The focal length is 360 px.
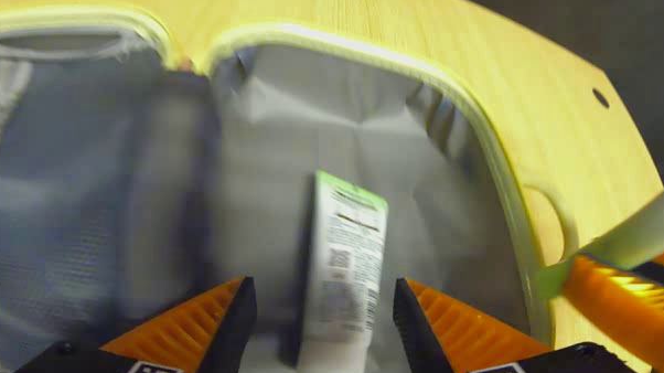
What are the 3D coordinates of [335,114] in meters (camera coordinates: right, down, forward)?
(0.003, -0.066, 0.278)

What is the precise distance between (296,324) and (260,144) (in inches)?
5.40

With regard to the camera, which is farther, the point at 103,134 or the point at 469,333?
the point at 103,134

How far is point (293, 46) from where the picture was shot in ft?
0.751

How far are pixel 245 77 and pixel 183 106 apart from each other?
3.57 inches

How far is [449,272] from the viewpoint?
0.239 meters

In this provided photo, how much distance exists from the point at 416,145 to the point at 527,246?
134mm

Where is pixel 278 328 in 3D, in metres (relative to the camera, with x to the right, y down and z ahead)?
(-0.029, 0.093, 0.185)

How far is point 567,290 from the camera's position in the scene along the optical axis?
166 mm

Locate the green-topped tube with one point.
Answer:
(342, 276)

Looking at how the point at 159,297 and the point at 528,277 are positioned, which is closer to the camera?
the point at 159,297

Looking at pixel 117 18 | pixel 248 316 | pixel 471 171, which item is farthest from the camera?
pixel 471 171

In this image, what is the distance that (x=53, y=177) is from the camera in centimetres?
14.6

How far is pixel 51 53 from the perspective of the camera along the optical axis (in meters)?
0.164

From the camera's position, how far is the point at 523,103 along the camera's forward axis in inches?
16.07

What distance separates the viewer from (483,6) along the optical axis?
511 millimetres

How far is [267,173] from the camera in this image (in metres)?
0.231

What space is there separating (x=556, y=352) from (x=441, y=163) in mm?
220
